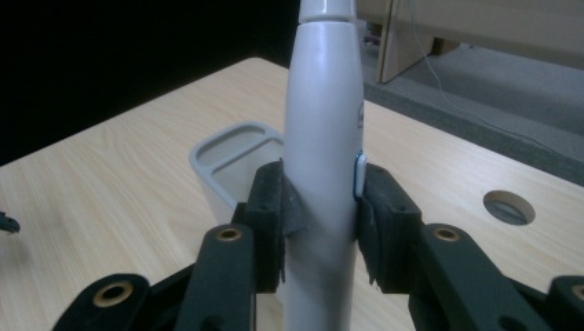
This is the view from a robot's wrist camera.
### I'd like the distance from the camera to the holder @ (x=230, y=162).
0.252 m

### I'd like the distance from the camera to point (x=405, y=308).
0.260 m

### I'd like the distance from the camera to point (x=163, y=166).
0.414 m

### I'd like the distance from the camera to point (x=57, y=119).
0.589 m

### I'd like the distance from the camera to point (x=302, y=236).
0.091 m

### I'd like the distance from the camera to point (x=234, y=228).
0.070 m

